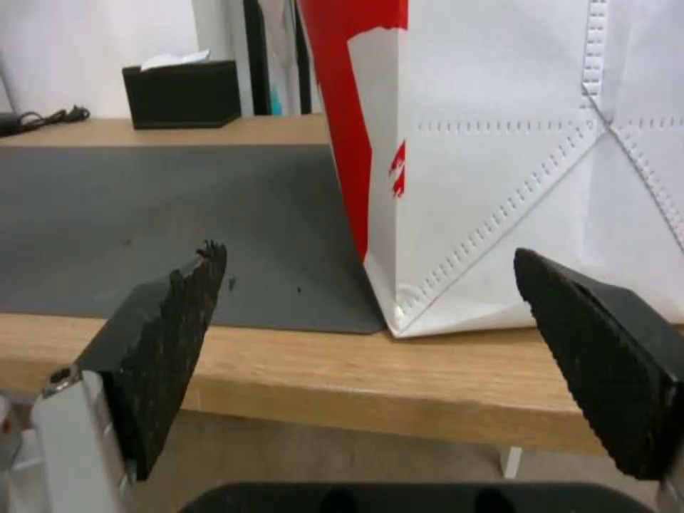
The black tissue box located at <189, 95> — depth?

The depth is 707 mm.

